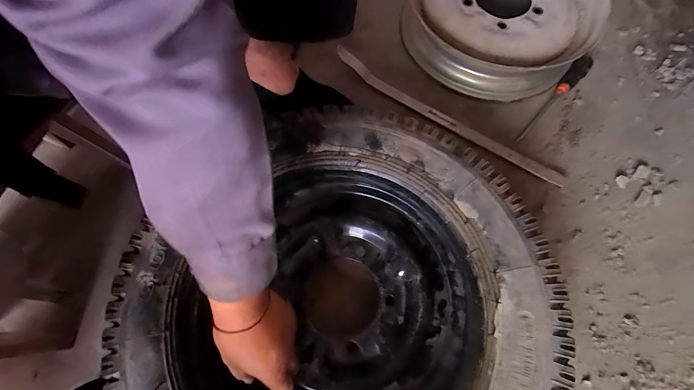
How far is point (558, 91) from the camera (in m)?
0.642
